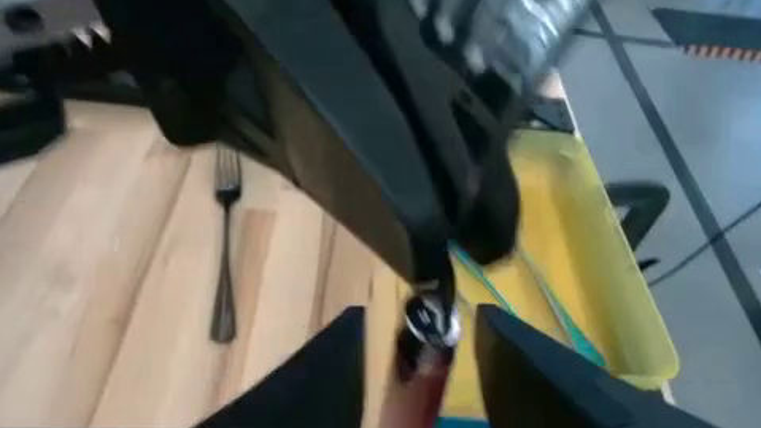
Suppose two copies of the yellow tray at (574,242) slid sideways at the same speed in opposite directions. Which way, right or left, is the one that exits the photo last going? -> Left
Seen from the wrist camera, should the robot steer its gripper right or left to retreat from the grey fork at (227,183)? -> Right
